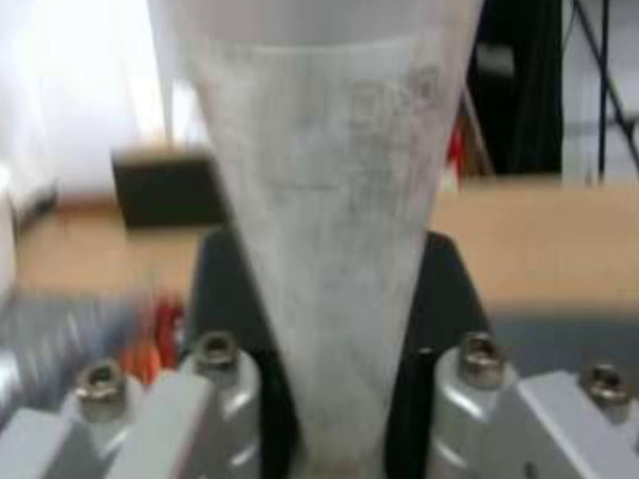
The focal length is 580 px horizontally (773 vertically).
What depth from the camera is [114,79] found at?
0.75 m

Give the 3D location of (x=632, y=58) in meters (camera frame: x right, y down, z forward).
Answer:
(1.205, -0.530, 2.325)

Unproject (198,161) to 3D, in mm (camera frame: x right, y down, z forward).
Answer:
(-142, -68, 667)

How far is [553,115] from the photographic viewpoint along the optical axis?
2135 mm

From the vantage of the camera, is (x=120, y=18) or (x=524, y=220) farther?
(x=120, y=18)

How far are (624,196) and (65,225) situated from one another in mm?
673

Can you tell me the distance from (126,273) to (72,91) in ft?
0.92

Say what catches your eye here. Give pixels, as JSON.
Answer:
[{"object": "cup", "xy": [339, 132]}]

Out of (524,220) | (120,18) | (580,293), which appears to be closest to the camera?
(580,293)

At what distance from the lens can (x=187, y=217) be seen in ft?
2.28

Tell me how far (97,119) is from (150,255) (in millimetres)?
218

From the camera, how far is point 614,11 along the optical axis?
7.504ft

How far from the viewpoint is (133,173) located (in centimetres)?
68.9

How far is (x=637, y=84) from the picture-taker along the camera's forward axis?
2353 mm

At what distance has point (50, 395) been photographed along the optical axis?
0.41 metres

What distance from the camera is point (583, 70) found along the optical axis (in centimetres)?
228.4

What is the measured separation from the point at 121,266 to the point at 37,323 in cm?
11.9
